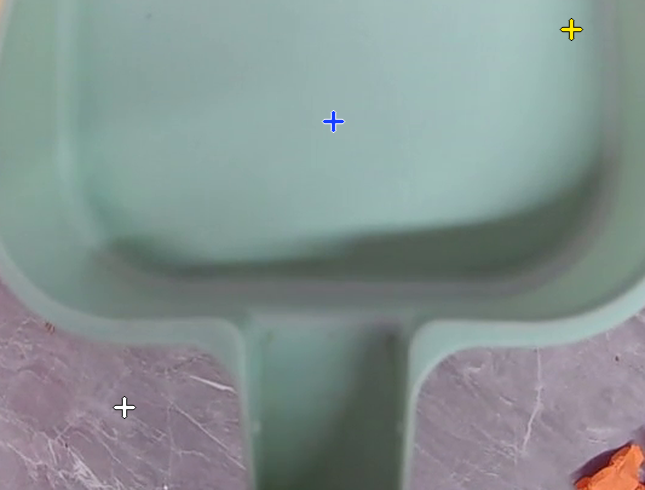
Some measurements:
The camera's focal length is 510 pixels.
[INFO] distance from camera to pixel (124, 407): 326 millimetres
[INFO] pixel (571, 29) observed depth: 98 millimetres
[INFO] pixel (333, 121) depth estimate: 101 millimetres
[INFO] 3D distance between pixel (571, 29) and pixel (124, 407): 342 millimetres
